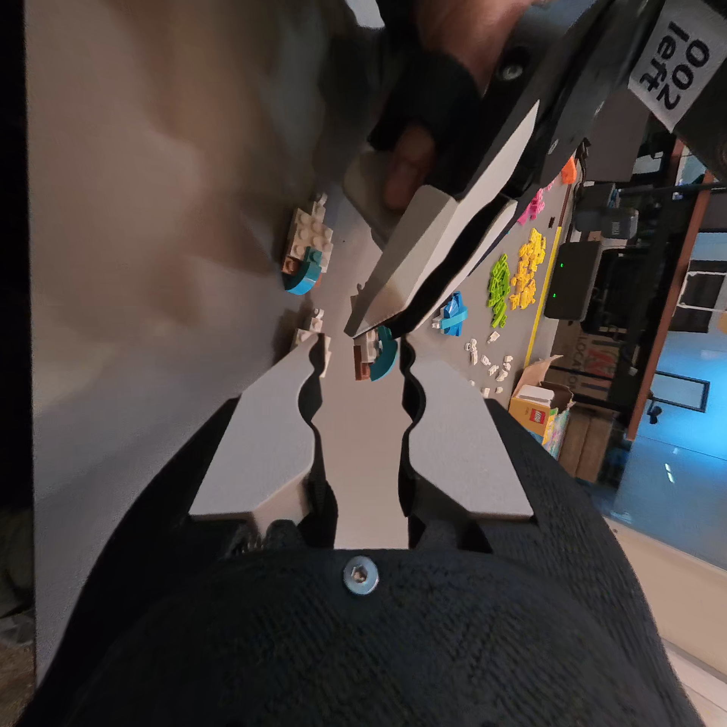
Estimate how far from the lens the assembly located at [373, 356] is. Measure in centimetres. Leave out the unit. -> 13.7
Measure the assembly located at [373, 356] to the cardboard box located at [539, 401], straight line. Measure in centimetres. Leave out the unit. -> 45.2
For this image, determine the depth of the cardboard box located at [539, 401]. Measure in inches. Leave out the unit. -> 19.3
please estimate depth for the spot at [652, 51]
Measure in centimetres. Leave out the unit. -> 11.9
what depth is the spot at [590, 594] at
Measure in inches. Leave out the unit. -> 2.0
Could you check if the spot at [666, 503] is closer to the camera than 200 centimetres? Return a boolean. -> False
